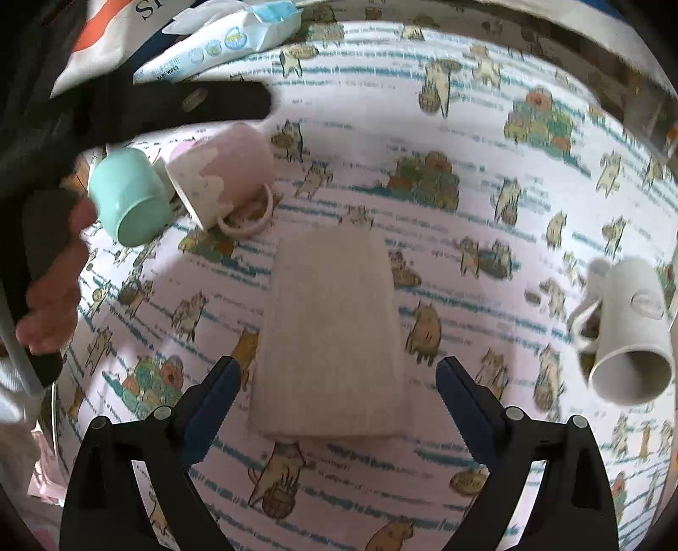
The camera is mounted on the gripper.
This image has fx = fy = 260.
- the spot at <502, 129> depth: 16.3 cm
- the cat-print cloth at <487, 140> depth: 17.7 cm
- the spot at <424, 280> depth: 18.9 cm
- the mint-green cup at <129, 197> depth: 18.2 cm
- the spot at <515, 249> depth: 20.1 cm
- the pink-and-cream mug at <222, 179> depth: 19.4 cm
